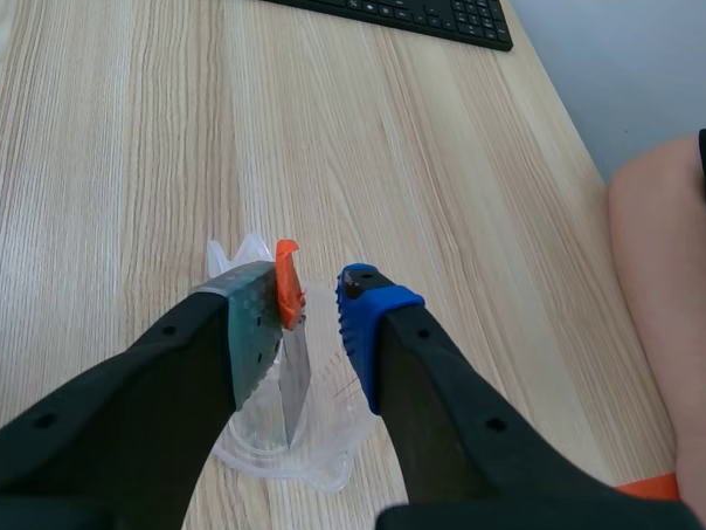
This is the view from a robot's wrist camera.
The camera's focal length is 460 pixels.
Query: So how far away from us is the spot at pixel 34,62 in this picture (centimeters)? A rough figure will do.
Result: Estimated at 35 cm.
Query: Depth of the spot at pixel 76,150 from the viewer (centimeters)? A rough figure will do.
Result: Close to 33 cm.
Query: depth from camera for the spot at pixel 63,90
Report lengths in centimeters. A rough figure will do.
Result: Looks like 35 cm.
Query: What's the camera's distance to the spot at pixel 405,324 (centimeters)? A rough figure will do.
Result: Approximately 9 cm.
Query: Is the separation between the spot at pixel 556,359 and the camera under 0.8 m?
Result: Yes.
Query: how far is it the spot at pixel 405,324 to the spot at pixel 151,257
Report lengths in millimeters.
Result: 258 mm
